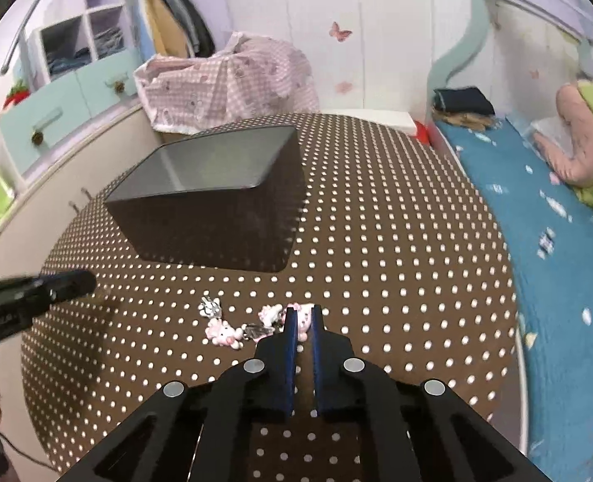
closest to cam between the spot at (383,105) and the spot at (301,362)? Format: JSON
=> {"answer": "spot at (301,362)"}
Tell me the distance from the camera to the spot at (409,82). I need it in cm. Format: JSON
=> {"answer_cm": 119.3}
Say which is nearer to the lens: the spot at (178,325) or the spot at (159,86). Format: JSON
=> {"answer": "spot at (178,325)"}
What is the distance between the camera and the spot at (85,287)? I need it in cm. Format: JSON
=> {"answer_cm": 14.2}
